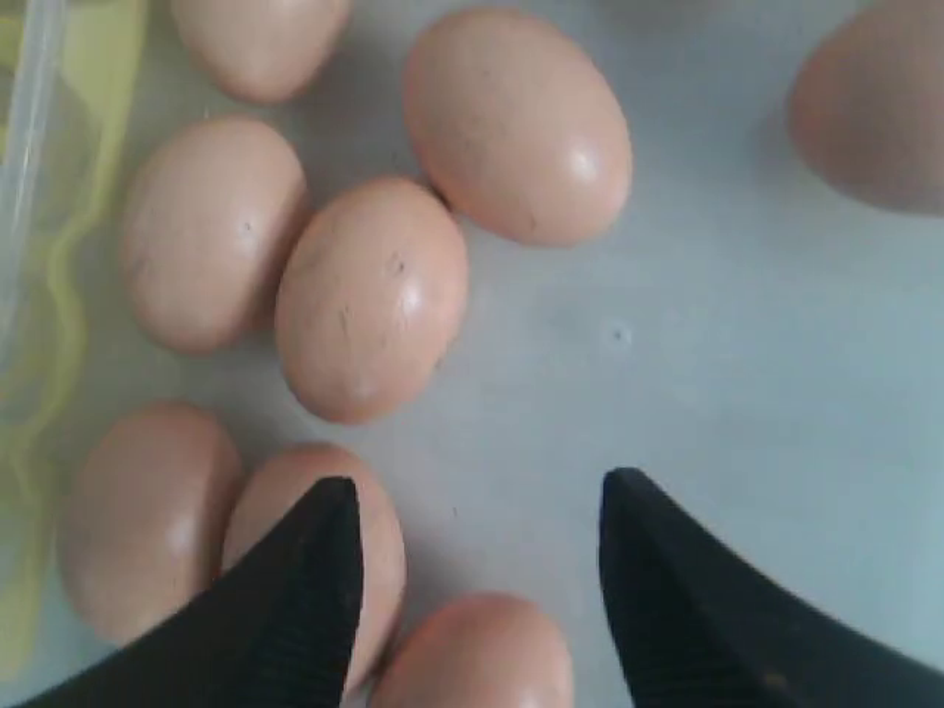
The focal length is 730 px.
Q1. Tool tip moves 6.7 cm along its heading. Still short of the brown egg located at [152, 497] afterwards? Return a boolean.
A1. False

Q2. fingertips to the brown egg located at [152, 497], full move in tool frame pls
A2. 7.5 cm to the left; 2.3 cm down; 4.6 cm forward

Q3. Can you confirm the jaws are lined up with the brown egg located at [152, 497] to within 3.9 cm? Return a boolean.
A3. False

